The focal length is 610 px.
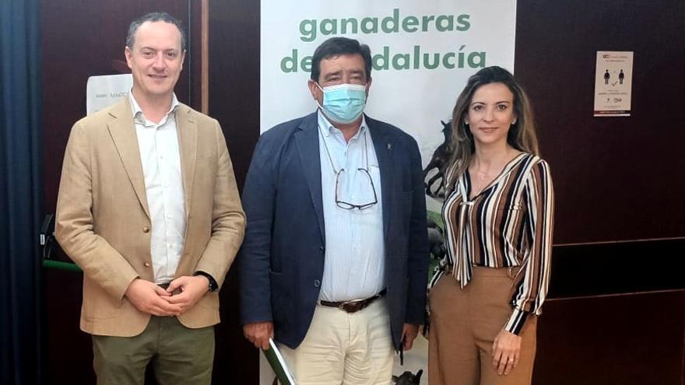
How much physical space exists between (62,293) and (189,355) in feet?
3.73

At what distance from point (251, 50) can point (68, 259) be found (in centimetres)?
125

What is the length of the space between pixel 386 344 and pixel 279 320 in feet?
1.37

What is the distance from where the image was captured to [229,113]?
110 inches

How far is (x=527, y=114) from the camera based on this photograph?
232 centimetres

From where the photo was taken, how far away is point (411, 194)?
7.76ft

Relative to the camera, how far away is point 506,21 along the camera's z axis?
2.86 meters

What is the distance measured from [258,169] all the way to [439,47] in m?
1.10

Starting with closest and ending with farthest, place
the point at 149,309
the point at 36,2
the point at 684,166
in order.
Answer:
1. the point at 149,309
2. the point at 36,2
3. the point at 684,166

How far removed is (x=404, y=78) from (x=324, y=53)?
613 mm

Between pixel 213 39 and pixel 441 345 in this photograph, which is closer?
pixel 441 345

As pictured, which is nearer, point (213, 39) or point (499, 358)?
point (499, 358)

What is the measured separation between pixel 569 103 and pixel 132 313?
2.22 meters

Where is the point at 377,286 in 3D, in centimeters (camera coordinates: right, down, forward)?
(13, 35, 230)

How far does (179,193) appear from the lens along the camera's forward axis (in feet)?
6.83

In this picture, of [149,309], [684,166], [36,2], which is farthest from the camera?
[684,166]

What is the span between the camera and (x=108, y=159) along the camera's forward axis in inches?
78.7

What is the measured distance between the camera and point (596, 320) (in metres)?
3.15

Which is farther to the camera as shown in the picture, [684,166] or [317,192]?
[684,166]

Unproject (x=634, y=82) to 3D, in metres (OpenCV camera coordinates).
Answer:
(1.47, -0.56, 3.08)

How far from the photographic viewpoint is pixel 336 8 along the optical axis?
8.97ft

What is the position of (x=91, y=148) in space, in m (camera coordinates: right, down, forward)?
(-0.82, -0.14, 2.00)

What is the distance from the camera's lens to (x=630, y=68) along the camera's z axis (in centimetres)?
306
